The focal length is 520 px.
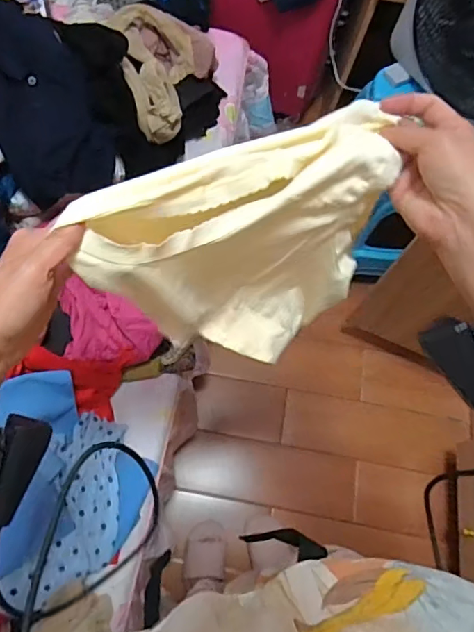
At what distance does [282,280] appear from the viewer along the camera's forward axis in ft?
1.653

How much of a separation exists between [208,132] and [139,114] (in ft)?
0.679

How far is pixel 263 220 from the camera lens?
1.284ft

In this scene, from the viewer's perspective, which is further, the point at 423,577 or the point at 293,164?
the point at 293,164

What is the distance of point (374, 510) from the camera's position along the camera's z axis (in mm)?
1407

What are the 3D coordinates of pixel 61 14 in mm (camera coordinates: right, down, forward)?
(-385, -663, 1072)

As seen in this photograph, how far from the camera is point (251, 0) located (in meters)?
1.349

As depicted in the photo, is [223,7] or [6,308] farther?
[223,7]

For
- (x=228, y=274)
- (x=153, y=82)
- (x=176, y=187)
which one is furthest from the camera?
(x=153, y=82)

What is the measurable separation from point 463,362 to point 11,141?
662 millimetres

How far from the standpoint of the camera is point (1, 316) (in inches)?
12.22

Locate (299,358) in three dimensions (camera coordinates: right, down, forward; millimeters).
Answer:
(180, 120, 1548)

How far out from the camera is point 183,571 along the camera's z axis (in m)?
1.266

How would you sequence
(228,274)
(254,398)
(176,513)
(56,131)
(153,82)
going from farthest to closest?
(254,398), (176,513), (153,82), (56,131), (228,274)

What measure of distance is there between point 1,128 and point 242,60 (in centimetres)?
69.3

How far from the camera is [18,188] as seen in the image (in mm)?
751

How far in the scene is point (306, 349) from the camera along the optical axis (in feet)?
5.029

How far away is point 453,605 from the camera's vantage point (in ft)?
0.986

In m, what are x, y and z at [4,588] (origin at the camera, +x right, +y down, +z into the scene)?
(-0.310, 0.360, 0.687)

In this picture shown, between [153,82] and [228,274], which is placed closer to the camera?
[228,274]

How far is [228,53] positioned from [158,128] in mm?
374

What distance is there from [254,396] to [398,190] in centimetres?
110.1

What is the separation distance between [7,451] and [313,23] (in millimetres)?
1399
